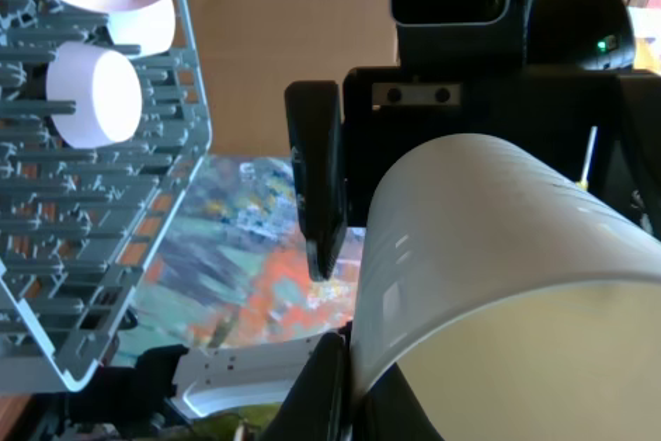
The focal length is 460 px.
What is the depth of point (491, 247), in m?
0.075
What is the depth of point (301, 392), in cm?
6.7
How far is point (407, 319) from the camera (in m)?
0.072
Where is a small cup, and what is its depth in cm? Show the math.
Location: (90, 79)
Edge pixels: (94, 47), (94, 148)
Size in pixels = 148 − 47 = 101 px
Real size ≈ 10.4 cm
Depth = focal length × real size / size in pixels = 460 × 10.4 / 101 = 47.4 cm
